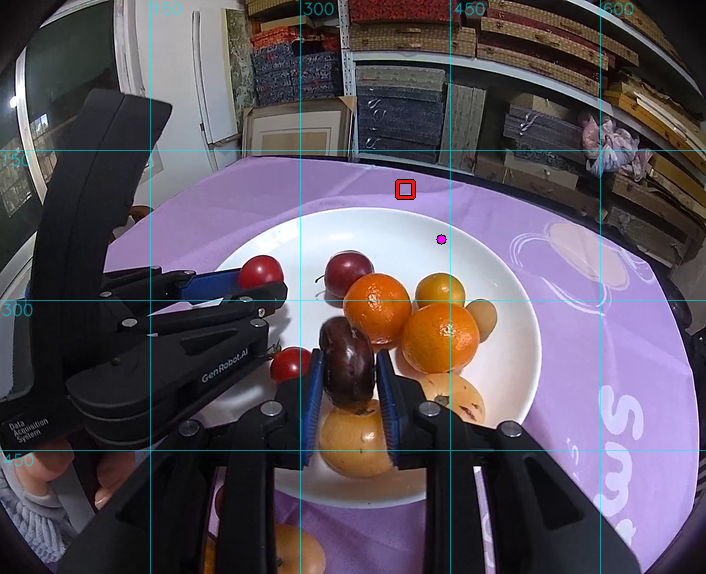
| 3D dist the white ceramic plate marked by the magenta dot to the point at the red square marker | 7.2 inches |
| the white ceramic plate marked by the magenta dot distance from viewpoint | 9.6 inches |
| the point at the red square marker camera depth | 15.5 inches |
